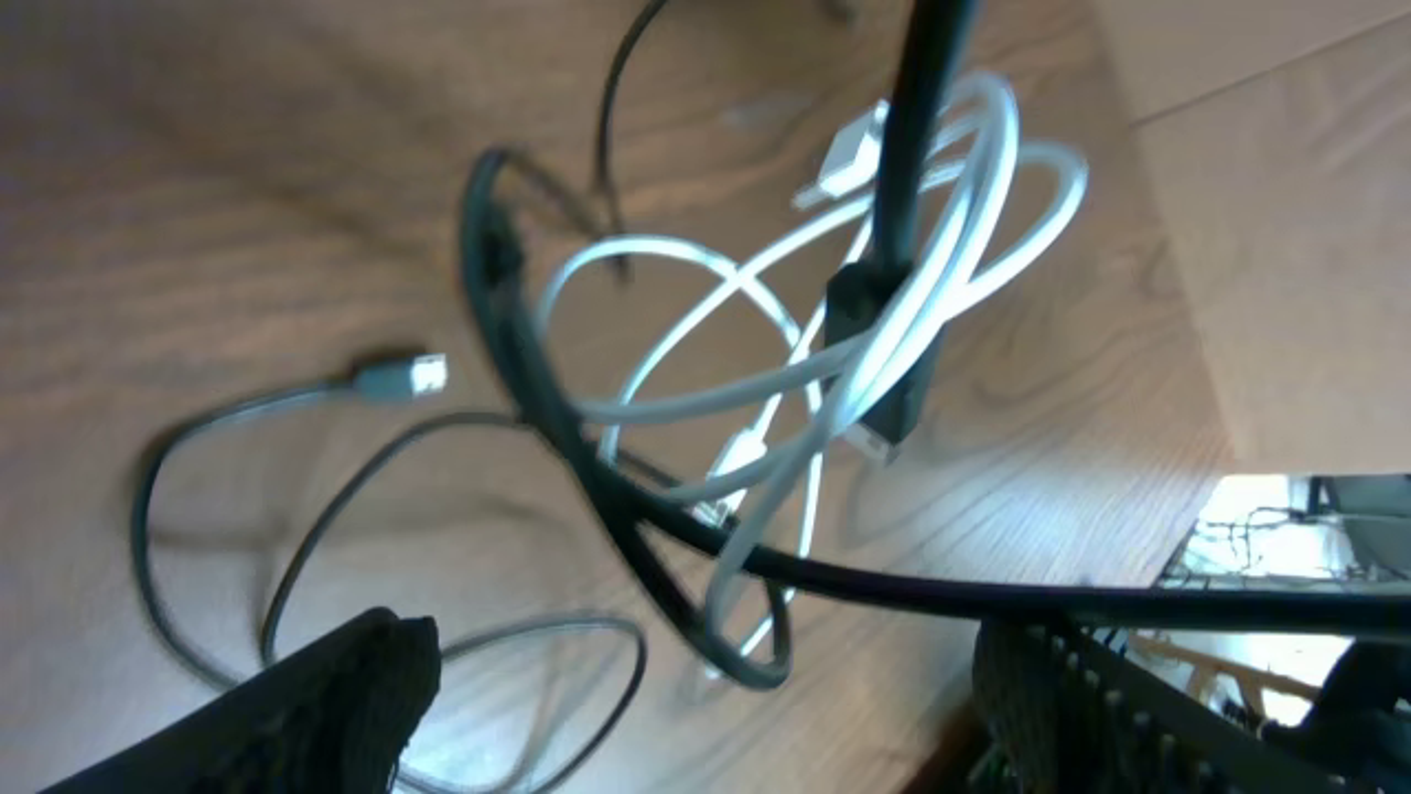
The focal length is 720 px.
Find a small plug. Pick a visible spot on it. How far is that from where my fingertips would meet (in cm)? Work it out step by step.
Where the fingertips would meet: pixel (704, 651), depth ≈ 9.5 cm
Small plug: pixel (404, 378), depth ≈ 29.8 cm
Ahead = object depth - fingertip depth = 29.8 - 9.5 = 20.3 cm
Right of the fingertips ≈ -12.7 cm
Down from the fingertips ≈ -4.2 cm
Straight-line distance = sqrt(ahead^2 + right^2 + down^2) = sqrt(20.3^2 + (-12.7)^2 + (-4.2)^2) = 24.3 cm
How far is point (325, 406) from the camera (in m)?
0.282
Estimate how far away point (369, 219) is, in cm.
30.0
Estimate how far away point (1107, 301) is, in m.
0.671
